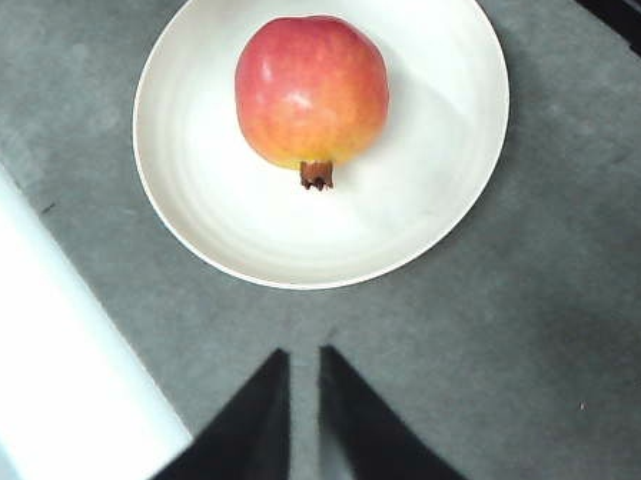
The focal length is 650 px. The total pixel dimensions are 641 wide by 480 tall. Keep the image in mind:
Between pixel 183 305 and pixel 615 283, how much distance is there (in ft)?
0.720

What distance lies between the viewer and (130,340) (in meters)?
0.349

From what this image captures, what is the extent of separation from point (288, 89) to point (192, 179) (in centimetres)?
9.6

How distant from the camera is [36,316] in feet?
1.185

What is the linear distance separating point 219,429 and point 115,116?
0.332m

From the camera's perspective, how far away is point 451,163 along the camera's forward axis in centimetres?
34.1

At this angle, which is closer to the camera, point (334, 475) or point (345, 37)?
point (334, 475)

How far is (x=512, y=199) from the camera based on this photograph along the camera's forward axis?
33.8 cm

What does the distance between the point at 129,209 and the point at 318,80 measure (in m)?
0.147

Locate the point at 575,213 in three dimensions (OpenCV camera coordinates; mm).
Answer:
(128, -13, 330)

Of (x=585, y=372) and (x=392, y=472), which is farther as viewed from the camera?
(x=585, y=372)

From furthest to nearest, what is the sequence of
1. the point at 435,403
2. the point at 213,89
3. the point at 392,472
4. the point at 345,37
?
the point at 213,89 → the point at 435,403 → the point at 345,37 → the point at 392,472

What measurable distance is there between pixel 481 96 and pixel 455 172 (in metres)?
0.043

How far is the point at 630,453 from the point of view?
30.0cm

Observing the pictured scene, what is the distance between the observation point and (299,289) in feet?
1.127

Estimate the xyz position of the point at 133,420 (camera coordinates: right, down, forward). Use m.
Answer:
(-0.097, 0.094, 0.338)

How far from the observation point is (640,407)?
30.4 centimetres

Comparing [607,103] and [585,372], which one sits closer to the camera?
[585,372]

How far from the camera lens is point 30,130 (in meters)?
0.394

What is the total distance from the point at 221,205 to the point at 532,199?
6.52 inches

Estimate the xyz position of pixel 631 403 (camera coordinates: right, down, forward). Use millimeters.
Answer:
(142, 75, 305)

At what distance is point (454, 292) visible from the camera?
0.331 metres

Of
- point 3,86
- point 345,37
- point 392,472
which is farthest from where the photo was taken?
point 3,86
